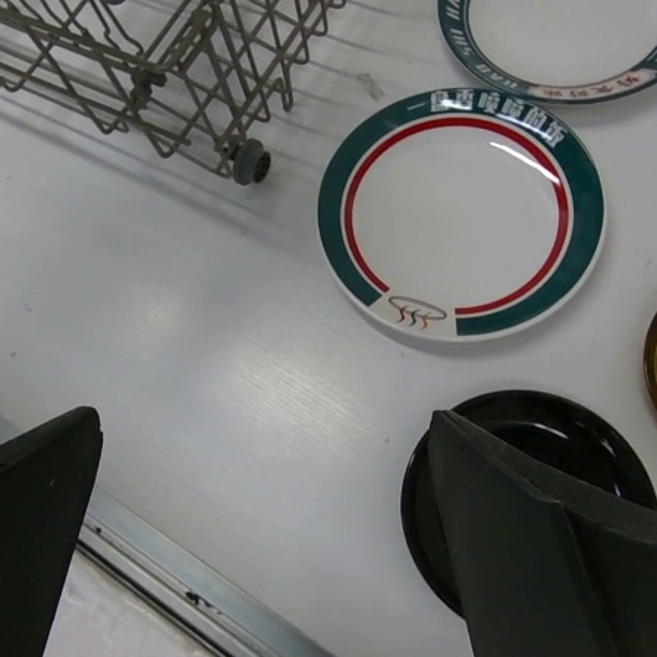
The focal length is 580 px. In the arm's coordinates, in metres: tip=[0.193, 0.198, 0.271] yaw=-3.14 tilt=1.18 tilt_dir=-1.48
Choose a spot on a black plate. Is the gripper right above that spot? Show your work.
Black plate: pixel (556, 431)
Going straight down, the gripper lands at: (357, 485)
Gap right in the image ≈ 0.129 m
Gap up in the image ≈ 0.031 m
Image right, in the arm's axes = (cos(yaw), sin(yaw)) = (cos(-3.14), sin(-3.14)) = (-1.000, -0.002)
Image up, in the arm's axes = (-sin(yaw), cos(yaw)) = (0.002, -1.000)
Move = gap right × image right + gap up × image up = 0.129 × (-1.000, -0.002) + 0.031 × (0.002, -1.000) = (-0.129, -0.031) m
New position = tip + move = (0.193, 0.198) + (-0.129, -0.031) = (0.064, 0.167) m
Length of the move = √((-0.129)² + (-0.031)²) = 0.133 m
Lined up (within 0.02 m)? 0.133 ≥ 0.02, so no
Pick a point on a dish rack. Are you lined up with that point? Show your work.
Dish rack: pixel (191, 81)
Going straight down, the gripper lands at: (357, 485)
Gap right in the image ≈ -0.124 m
Gap up in the image ≈ 0.329 m
Image right, in the arm's axes = (cos(yaw), sin(yaw)) = (cos(-3.14), sin(-3.14)) = (-1.000, -0.002)
Image up, in the arm's axes = (-sin(yaw), cos(yaw)) = (0.002, -1.000)
Move = gap right × image right + gap up × image up = -0.124 × (-1.000, -0.002) + 0.329 × (0.002, -1.000) = (0.125, -0.329) m
New position = tip + move = (0.193, 0.198) + (0.125, -0.329) = (0.318, -0.131) m
Length of the move = √(0.125² + (-0.329)²) = 0.352 m
Lined up (within 0.02 m)? 0.352 ≥ 0.02, so no
